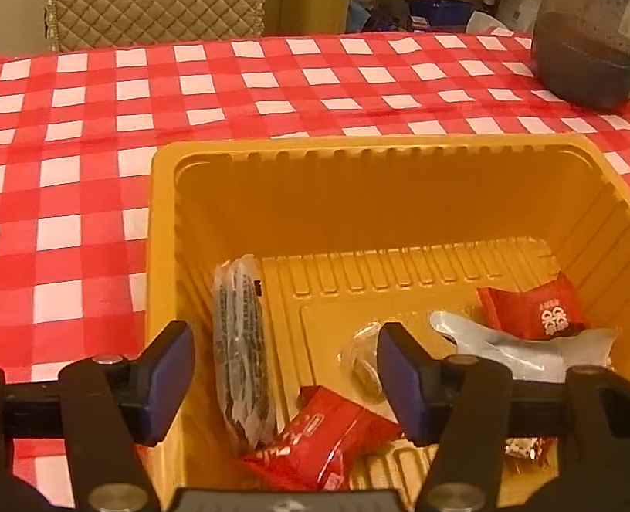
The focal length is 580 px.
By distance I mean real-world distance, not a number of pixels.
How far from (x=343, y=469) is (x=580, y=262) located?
0.684 feet

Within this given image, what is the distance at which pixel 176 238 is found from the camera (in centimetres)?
25.5

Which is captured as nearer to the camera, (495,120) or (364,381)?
(364,381)

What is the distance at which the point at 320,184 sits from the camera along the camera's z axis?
0.316m

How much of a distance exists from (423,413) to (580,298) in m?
0.276

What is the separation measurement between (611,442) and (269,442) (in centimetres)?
17.6

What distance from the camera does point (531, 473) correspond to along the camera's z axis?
248mm

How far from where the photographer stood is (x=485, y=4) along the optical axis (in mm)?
1350

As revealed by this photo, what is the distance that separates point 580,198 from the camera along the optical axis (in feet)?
1.109

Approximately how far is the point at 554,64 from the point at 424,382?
49.7 cm

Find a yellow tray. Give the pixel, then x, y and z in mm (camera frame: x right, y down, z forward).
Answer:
(380,184), at (37, -40, 323)

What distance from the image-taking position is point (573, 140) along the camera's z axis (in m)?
0.341

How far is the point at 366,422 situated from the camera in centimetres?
23.9

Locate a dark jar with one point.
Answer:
(600, 22)

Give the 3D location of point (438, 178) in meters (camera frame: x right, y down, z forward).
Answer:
(0.073, -0.045, 0.329)

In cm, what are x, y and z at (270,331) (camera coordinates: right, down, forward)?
(-2.3, 4.0, 30.1)

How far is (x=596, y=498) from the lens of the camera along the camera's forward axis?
5.9 centimetres

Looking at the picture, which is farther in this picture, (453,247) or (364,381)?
(453,247)

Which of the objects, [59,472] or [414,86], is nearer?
[59,472]

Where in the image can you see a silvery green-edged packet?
[519,354]
